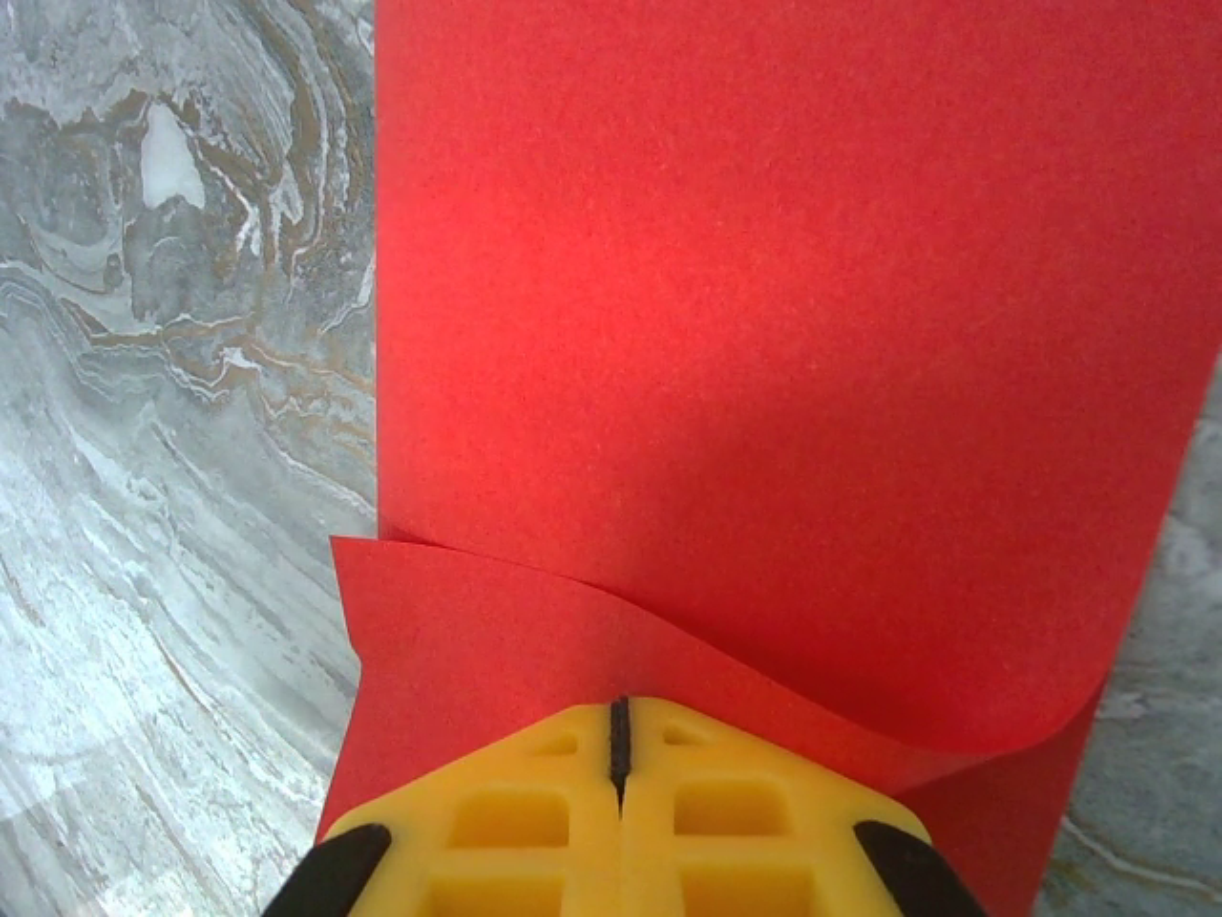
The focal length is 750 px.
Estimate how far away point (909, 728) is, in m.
0.078
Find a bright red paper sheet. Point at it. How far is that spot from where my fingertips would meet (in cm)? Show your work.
Where the fingertips would meet: pixel (622, 741), depth ≈ 9.3 cm
Bright red paper sheet: pixel (799, 319), depth ≈ 7.5 cm
Ahead = object depth − fingertip depth = 7.5 − 9.3 = -1.8 cm
Right of the fingertips ≈ 1.8 cm
Down from the fingertips ≈ -4.9 cm
Total distance = √(ahead² + right² + down²) = √((-1.8)² + 1.8² + (-4.9)²) = 5.5 cm
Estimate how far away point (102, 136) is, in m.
0.143
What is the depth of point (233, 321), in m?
0.130
